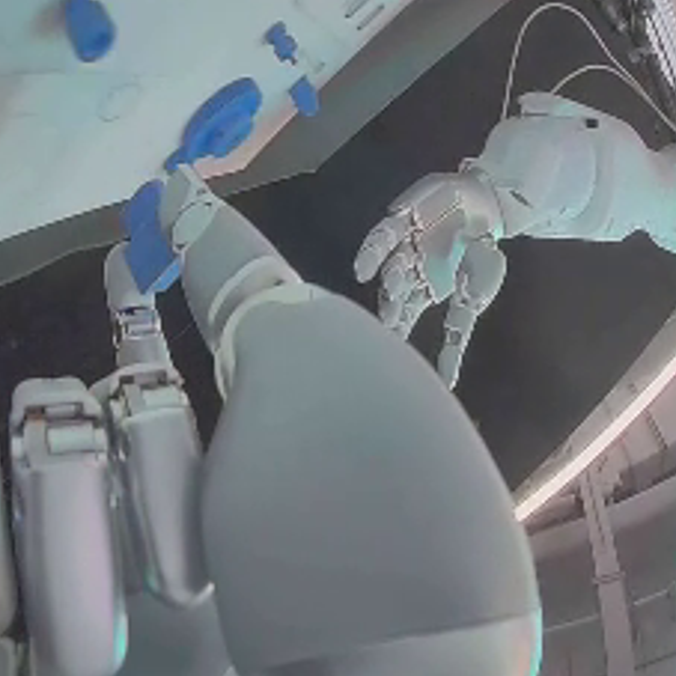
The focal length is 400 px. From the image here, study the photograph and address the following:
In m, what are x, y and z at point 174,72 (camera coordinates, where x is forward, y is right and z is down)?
(0.171, -0.076, -0.107)

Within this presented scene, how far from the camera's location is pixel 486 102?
28.01 inches

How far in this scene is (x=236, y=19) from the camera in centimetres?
16.7

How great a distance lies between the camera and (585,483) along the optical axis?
2523 mm

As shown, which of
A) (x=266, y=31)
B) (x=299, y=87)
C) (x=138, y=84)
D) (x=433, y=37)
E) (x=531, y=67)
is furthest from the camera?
(x=531, y=67)

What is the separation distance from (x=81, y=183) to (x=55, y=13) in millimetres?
133

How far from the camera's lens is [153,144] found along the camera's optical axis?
219mm

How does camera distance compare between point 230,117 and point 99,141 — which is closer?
point 99,141

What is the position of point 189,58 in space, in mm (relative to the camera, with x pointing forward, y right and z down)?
(163, -65, -107)

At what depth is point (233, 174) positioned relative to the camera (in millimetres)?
422

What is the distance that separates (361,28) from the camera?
27.2 centimetres

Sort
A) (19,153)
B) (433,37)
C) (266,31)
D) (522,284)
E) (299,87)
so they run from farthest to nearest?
(522,284) > (433,37) > (299,87) > (266,31) > (19,153)

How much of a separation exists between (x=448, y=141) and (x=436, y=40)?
9.66 inches

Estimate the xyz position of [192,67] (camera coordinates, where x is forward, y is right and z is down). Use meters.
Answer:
(0.178, -0.070, -0.113)

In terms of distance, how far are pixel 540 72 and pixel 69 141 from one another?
2.764 ft

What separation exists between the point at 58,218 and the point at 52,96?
104 mm

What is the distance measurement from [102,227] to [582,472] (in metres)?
3.068

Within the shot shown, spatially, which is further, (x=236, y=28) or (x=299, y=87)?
(x=299, y=87)

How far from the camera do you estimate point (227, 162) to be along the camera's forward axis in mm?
362

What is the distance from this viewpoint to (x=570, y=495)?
8.381 ft

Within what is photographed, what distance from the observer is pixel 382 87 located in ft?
1.881

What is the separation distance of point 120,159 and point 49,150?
0.205 ft

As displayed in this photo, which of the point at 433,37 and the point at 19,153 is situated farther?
the point at 433,37
